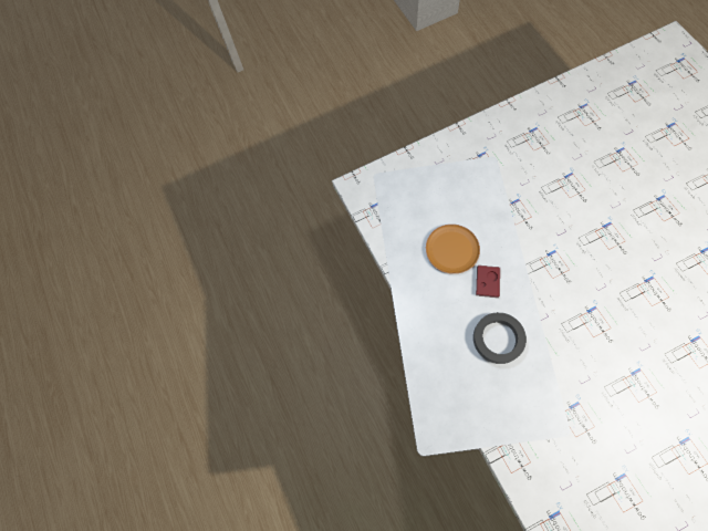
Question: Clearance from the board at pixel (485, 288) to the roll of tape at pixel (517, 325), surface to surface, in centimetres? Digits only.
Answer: 4

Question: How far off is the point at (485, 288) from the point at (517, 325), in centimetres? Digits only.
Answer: 11

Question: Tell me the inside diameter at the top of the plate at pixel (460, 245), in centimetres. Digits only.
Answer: 13

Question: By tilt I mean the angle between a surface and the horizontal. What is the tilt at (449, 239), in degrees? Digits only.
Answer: 0

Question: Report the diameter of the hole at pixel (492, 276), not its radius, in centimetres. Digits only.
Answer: 3

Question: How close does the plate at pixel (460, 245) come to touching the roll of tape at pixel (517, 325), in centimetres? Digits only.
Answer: 12

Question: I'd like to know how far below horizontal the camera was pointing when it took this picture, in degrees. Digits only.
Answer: 69

